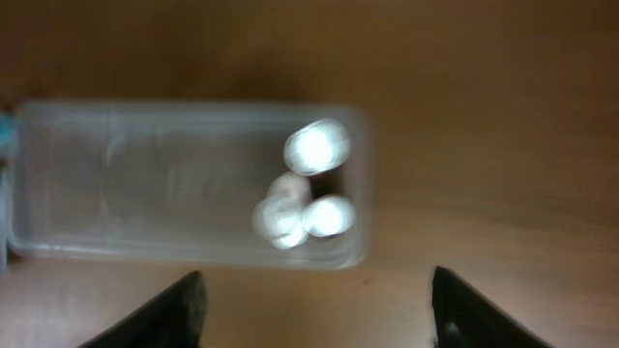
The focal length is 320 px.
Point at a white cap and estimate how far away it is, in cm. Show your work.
Location: (316, 149)
Opposite edges: (307, 126), (326, 170)
Size in pixels = sqrt((326 - 307)^2 + (170 - 126)^2) = 48 px
Real size ≈ 3.2 cm
Distance from the camera = focal length * real size / size in pixels = 320 * 3.2 / 48 = 21.3 cm
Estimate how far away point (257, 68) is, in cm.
36.0
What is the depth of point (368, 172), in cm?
34.5
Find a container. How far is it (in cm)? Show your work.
Location: (140, 178)
Opposite edges: (184, 261), (189, 104)
Size in pixels = sqrt((189 - 184)^2 + (261 - 104)^2) = 157 px
Real size ≈ 18.2 cm
Distance from the camera = focal length * real size / size in pixels = 320 * 18.2 / 157 = 37.1 cm
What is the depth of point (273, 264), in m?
0.35
